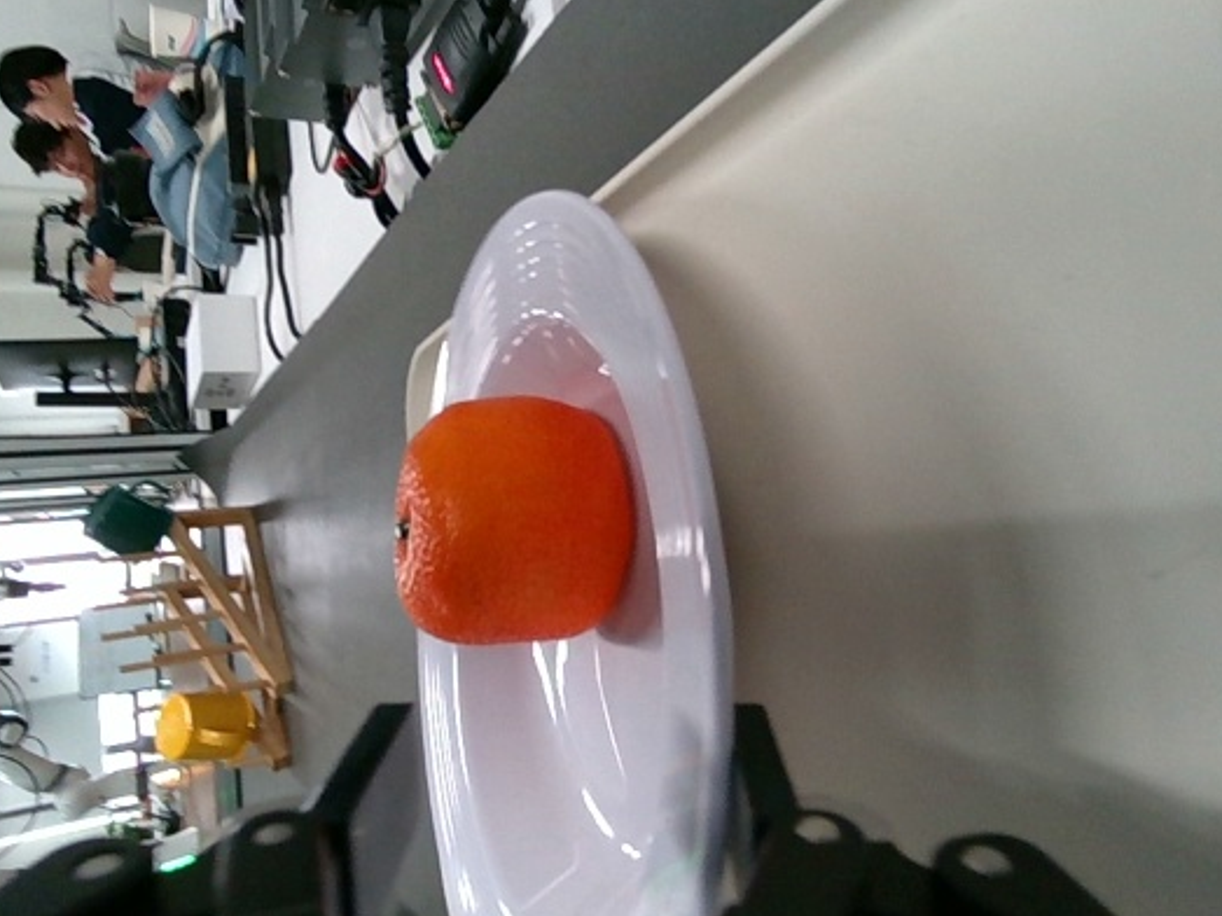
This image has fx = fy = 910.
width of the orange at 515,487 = 5.9 centimeters
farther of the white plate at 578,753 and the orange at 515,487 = the white plate
